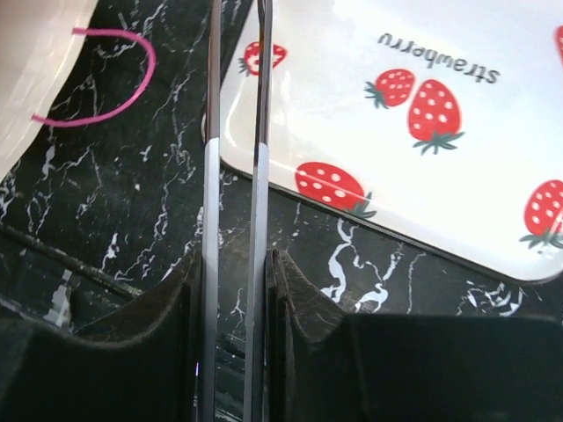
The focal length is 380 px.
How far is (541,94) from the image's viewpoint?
345 mm

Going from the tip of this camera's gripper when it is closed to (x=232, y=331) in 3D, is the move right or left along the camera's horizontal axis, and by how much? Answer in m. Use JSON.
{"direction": "left", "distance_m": 0.032}

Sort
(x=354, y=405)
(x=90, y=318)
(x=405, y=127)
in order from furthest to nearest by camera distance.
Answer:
(x=90, y=318)
(x=405, y=127)
(x=354, y=405)

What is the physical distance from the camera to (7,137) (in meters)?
0.297

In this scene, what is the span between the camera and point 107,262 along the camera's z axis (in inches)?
14.86

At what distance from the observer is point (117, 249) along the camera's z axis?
376 millimetres

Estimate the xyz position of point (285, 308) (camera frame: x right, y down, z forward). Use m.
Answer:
(0.001, 0.022, 0.087)

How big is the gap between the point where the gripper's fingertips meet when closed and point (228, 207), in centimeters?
22.2

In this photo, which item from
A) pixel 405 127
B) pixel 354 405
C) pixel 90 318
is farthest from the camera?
pixel 90 318

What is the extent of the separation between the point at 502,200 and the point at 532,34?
0.474 feet

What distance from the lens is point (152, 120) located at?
1.192 feet

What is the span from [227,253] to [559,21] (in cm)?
35.5

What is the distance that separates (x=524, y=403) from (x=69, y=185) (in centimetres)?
41.7

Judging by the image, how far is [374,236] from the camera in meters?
0.364

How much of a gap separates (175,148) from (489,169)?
0.290 m

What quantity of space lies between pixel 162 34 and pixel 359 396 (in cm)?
38.8

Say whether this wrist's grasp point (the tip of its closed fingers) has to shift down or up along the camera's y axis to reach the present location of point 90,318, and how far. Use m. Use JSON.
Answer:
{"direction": "down", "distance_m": 0.094}

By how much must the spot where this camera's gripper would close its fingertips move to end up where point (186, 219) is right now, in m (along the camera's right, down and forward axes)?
(-0.077, -0.010, 0.222)

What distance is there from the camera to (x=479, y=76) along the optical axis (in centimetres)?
34.6

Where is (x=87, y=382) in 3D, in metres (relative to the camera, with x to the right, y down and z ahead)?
(-0.023, 0.021, 0.044)

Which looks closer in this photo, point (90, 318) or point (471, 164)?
point (471, 164)

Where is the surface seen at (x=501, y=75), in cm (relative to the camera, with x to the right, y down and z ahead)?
(19.2, -11.9, 34.5)

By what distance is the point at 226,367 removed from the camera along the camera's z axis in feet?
1.238

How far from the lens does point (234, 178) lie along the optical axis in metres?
0.364

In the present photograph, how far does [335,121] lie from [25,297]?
1.202 ft

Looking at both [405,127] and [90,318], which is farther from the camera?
[90,318]
